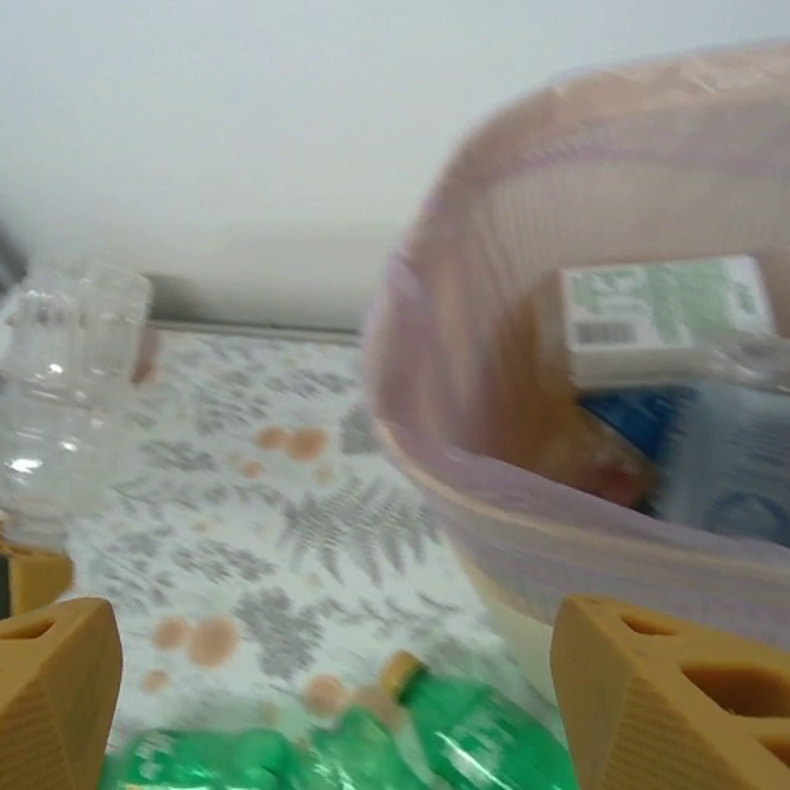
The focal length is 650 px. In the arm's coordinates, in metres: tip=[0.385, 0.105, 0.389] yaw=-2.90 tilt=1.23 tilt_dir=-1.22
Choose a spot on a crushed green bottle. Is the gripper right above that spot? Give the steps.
Crushed green bottle: pixel (163, 757)
Spot straight below the gripper: below the image
Offset right in the image ≈ -0.214 m
Offset up in the image ≈ 0.074 m
Image right, in the arm's axes = (cos(yaw), sin(yaw)) = (cos(-2.90), sin(-2.90)) = (-0.971, -0.239)
Image up, in the arm's axes = (-sin(yaw), cos(yaw)) = (0.239, -0.971)
Move = offset right × image right + offset up × image up = -0.214 × (-0.971, -0.239) + 0.074 × (0.239, -0.971) = (0.225, -0.021) m
New position = tip + move = (0.385, 0.105) + (0.225, -0.021) = (0.610, 0.084) m
Length of the move = √(0.225² + (-0.021)²) = 0.226 m
Lined up (within 0.02 m)? 0.226 ≥ 0.02, so no
